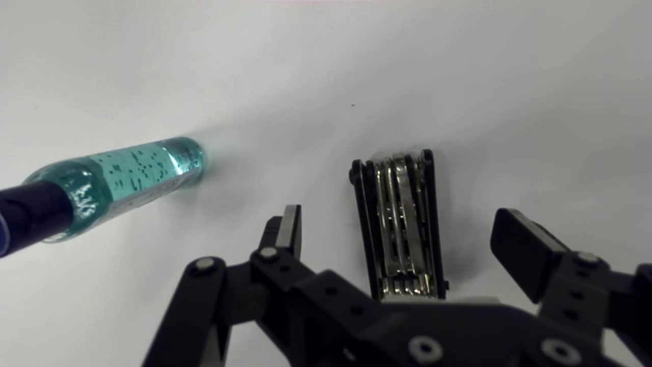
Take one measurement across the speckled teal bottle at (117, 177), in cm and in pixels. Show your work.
Real size ≈ 2.9 cm
Endpoints: (108, 151), (129, 210)
Size in pixels = sqrt((129 - 108)^2 + (210 - 151)^2) = 63 px
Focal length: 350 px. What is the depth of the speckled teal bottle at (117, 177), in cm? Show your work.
Depth = focal length * real size / size in pixels = 350 * 2.9 / 63 = 16.1 cm
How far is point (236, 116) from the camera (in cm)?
22.0
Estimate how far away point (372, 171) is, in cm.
19.1
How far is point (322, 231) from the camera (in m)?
0.227
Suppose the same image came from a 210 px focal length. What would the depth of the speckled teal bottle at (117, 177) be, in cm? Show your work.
Depth = focal length * real size / size in pixels = 210 * 2.9 / 63 = 9.7 cm
